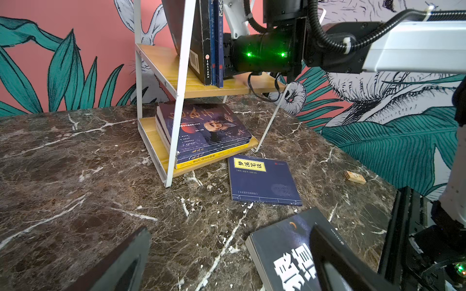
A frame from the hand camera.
(1) Scanning the photo from top to bottom, which of the black wolf-eye book at x=199, y=64 or the navy book at x=261, y=179 would you reach last?
Solution: The navy book.
(2) If this were one lens of a stereo pair, which would show the smaller disparity between left and right images: the black wolf-eye book at x=199, y=64 or the navy book at x=261, y=179?
Solution: The navy book.
(3) If pixel size alone were used to judge real size, would that method overestimate or underestimate the black wolf-eye book at x=199, y=64 relative to the navy book at x=261, y=179?
Solution: Overestimate.
(4) If the navy book at x=261, y=179 were moved across to the opposite side of the gripper, which way would it go in the image, left or right?
Solution: Left.
